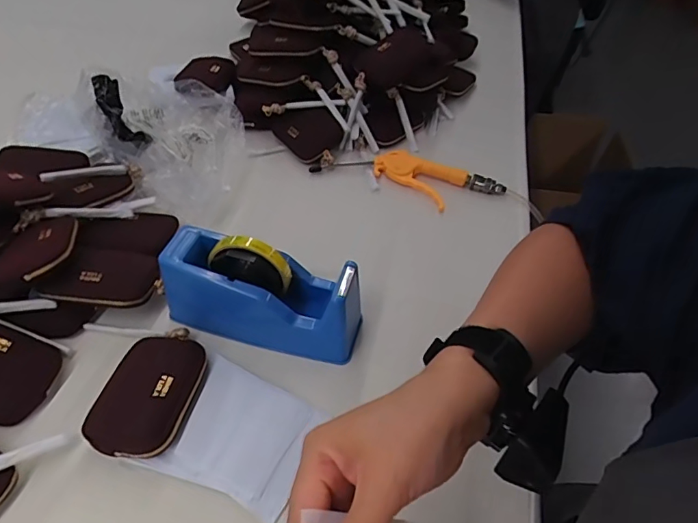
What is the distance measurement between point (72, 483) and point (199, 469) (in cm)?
10.4

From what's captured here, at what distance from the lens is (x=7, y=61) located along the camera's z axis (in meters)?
1.159

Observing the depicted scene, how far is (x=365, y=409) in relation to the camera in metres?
0.265

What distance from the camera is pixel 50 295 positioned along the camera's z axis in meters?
0.491

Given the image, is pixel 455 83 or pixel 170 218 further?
pixel 455 83

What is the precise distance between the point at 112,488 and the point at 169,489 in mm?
46

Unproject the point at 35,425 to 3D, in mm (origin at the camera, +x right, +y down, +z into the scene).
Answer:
(-294, 153, 444)

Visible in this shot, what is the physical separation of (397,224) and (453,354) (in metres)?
0.397

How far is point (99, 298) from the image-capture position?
492 millimetres

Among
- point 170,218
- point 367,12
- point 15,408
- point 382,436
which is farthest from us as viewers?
point 367,12

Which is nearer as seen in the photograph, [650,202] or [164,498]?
[650,202]

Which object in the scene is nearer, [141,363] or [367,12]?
[141,363]

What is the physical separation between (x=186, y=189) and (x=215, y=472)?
0.344m

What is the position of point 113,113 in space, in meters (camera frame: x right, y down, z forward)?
(-0.309, -0.194, 0.621)

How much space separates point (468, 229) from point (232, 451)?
430 millimetres

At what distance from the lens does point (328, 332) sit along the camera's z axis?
18.48 inches

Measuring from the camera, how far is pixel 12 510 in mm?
383

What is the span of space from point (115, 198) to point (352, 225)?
30.6 cm

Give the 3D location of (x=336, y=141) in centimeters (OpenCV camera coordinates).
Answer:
(-2.0, -19.0, 75.0)

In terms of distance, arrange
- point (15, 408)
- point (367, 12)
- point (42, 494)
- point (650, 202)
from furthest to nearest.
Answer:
point (367, 12), point (15, 408), point (42, 494), point (650, 202)

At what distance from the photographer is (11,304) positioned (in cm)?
48.8

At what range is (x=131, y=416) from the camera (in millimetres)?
418

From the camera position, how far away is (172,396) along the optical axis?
0.430 m
